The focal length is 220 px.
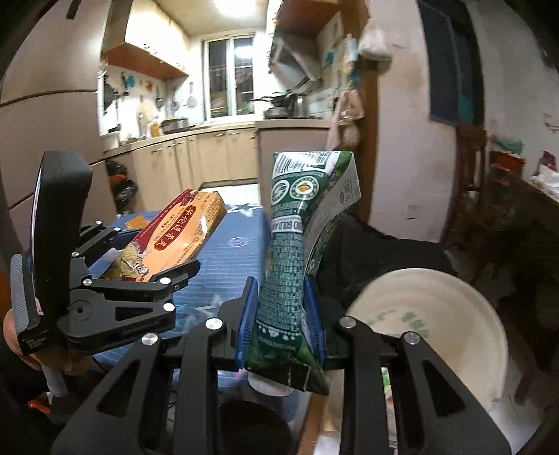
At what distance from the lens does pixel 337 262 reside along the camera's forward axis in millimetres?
903

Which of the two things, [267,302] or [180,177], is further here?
[180,177]

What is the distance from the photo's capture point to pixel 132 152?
1047 mm

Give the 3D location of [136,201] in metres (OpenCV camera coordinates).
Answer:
(-0.983, -0.195, 1.197)

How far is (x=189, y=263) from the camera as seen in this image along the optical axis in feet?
0.56

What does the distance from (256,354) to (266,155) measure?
1195 millimetres

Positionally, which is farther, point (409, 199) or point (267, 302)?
point (409, 199)

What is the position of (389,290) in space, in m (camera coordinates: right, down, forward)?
(0.169, 0.094, 0.298)

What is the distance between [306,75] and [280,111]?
421 mm

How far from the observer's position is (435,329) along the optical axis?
28.8cm

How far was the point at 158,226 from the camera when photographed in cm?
19.6

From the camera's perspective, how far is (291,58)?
1490 mm

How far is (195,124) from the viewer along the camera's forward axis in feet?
8.67

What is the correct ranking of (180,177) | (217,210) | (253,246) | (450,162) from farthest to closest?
(180,177) → (450,162) → (253,246) → (217,210)

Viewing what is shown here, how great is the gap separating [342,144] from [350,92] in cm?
28.3

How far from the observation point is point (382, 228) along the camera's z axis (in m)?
1.13

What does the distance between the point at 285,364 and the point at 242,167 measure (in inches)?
108.66
